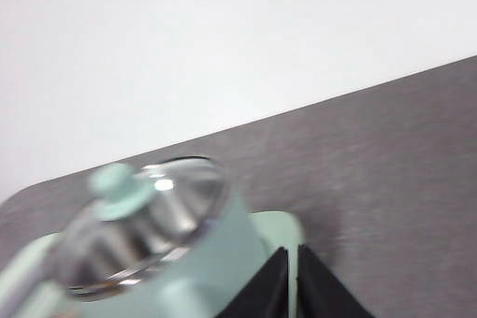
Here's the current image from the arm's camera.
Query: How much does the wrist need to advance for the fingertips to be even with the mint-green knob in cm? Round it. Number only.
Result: 18
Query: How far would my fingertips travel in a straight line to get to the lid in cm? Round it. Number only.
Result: 24
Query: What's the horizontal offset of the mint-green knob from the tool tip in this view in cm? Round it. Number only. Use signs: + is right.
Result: -13
